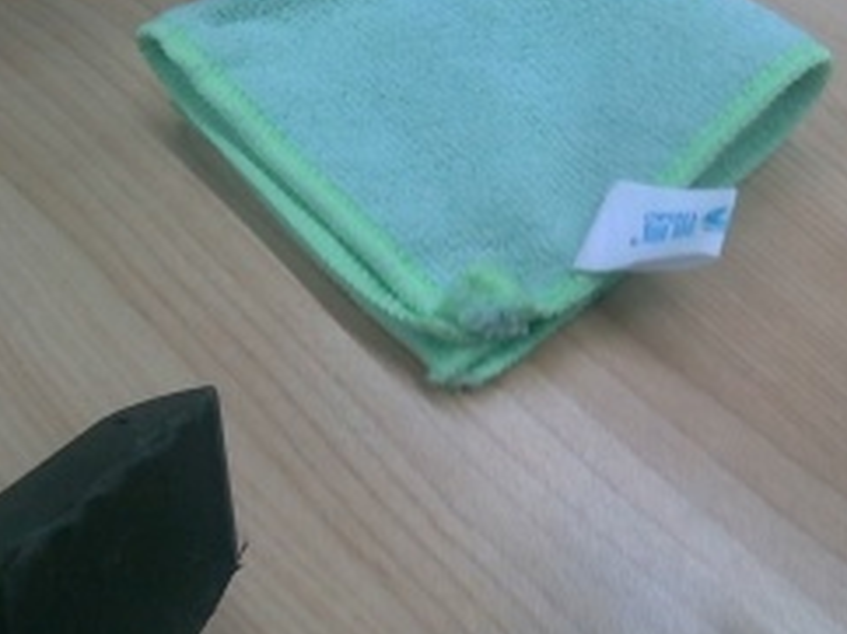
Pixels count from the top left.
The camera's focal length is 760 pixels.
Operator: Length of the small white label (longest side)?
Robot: I'd say 1.1 in.
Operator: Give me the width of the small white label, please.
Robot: That'd be about 0.7 in.
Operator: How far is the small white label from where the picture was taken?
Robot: Roughly 6.0 in.
